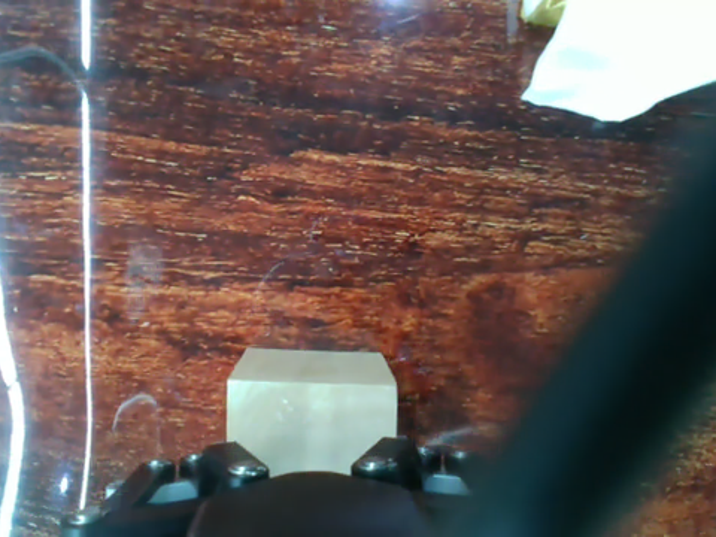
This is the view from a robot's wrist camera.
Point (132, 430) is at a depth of 28.0 centimeters.
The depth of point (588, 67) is 26.4 centimeters.
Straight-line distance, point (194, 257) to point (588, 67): 17.3 centimeters.
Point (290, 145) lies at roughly 27.7 centimeters from the camera.
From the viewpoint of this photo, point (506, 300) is 28.6 centimeters away.
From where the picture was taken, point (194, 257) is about 27.7 centimeters away.
